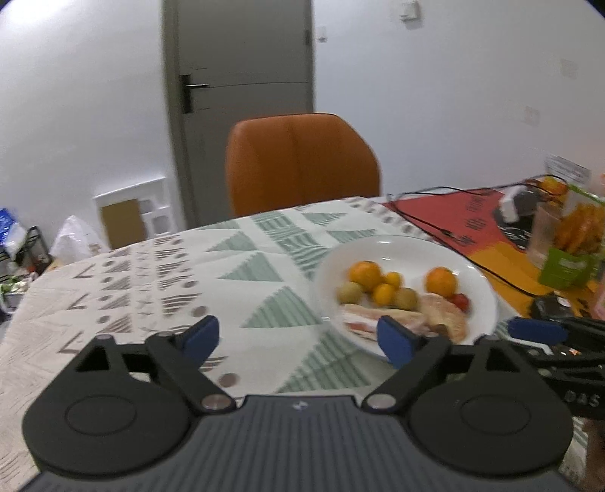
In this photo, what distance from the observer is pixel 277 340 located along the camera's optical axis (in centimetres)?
26.6

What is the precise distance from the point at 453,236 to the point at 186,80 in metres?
1.499

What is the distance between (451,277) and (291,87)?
160.7 cm

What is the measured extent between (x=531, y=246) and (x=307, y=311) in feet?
1.336

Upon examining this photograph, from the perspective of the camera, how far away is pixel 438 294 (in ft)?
0.930

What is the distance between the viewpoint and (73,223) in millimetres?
1167

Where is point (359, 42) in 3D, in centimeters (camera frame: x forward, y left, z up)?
(104.8, -28.7, 100.8)

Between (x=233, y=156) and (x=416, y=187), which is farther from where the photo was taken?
(x=416, y=187)

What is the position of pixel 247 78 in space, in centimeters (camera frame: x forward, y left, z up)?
(137.1, 29.6, 99.4)

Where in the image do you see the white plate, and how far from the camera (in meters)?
(480, 302), 0.259 meters

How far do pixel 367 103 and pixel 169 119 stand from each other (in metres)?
1.048

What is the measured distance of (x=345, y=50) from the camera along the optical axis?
1158 mm

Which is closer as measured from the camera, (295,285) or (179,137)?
(295,285)

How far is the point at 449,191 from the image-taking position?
0.655 meters

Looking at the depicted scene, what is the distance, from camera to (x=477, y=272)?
0.943 ft

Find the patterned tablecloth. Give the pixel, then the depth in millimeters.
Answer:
(242, 265), 370 millimeters

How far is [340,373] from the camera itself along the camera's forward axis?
0.231m

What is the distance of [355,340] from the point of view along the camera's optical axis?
220mm
